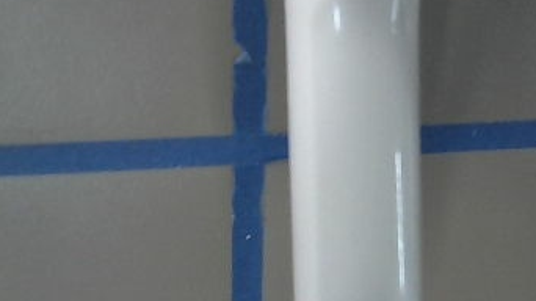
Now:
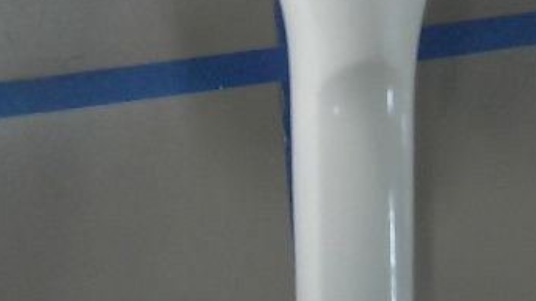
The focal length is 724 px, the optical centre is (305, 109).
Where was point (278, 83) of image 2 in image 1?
[232, 166]
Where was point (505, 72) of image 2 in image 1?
[441, 172]
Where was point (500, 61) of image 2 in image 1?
[437, 162]
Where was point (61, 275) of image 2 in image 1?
out of view
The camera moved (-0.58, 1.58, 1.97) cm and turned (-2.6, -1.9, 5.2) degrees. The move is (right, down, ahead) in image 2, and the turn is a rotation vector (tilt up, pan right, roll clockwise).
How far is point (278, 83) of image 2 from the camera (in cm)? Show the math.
Match in image 1: (232, 166)
Lens distortion: small
With the camera's turn undone = (232, 166) rotated by (2.6, 1.9, -5.2) degrees = (260, 138)
Disparity in y = 138 − 83 = 55 px
Pixels from centre = 138 − 109 = 29 px
Depth = (focal length × move down − pixels from centre × move ahead) / disparity = (724 × 1.58 − 29 × 1.97) / 55 = (1143.92 − 57.13) / 55 = 1086.79 / 55 = 19.8 cm
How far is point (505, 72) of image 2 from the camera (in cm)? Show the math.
Match in image 1: (441, 172)
Lens distortion: small
With the camera's turn undone = (441, 172) rotated by (2.6, 1.9, -5.2) degrees = (469, 126)
Disparity in y = 126 − 72 = 54 px
Pixels from centre = 126 − 109 = 17 px
Depth = (focal length × move down − pixels from centre × move ahead) / disparity = (724 × 1.58 − 17 × 1.97) / 54 = (1143.92 − 33.49) / 54 = 1110.43 / 54 = 20.6 cm
